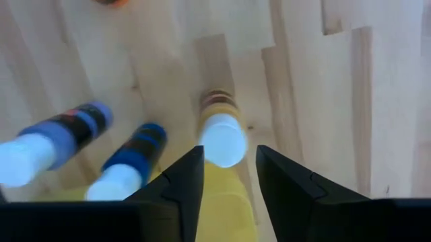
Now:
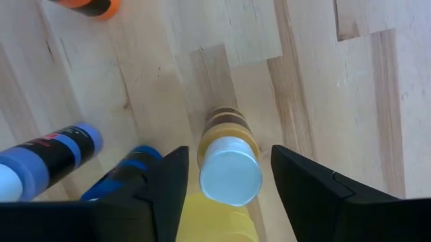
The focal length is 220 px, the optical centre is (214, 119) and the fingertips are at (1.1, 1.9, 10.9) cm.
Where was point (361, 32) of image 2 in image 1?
[344, 28]
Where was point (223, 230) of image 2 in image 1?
[217, 191]
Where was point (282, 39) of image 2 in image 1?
[275, 31]
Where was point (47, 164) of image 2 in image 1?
[73, 137]
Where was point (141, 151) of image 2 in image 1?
[150, 128]
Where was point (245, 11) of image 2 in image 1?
[244, 5]
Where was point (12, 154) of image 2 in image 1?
[44, 127]
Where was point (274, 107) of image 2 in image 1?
[266, 91]
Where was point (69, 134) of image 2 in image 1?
[86, 111]
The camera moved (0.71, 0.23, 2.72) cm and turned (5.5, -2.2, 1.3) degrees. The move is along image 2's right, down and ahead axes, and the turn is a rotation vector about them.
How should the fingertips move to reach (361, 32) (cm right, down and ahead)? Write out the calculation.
In image 1: (344, 28)
Lens distortion: small
Without the rotation = (344, 28) rotated by (-5.5, 2.2, -1.3) degrees = (349, 47)
Shift in y = 47 - 32 = 15 px
Pixels from centre = 47 - 119 = -72 px
Depth = (focal length * move down - pixels from centre * move ahead) / shift = (220 * 0.23 - (-72) * 2.72) / 15 = (50.6 - (-195.84)) / 15 = 246.44 / 15 = 16.4 cm
Right of the camera ~ 11.1 cm
Down from the camera ~ -6.6 cm
Offset = (right, down, depth) - fingertips = (11.1, -6.6, 16.4) - (1.1, 1.9, 10.9) = (10.0, -8.5, 5.5) cm
Between the fingers? no
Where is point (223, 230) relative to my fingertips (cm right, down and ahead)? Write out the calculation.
In image 1: (217, 191)
Lens distortion: small, but the shift is too small to rely on once the turn is undone
Depth ~ 14.0 cm
Right of the camera = (x - centre x) * depth / focal length = (223 - 214) * 14.0 / 220 = 0.6 cm
Down from the camera = (y - centre y) * depth / focal length = (230 - 119) * 14.0 / 220 = 7.1 cm
Offset = (right, down, depth) - fingertips = (0.6, 7.1, 14.0) - (1.1, 1.9, 10.9) = (-0.5, 5.2, 3.1) cm
Between the fingers? no
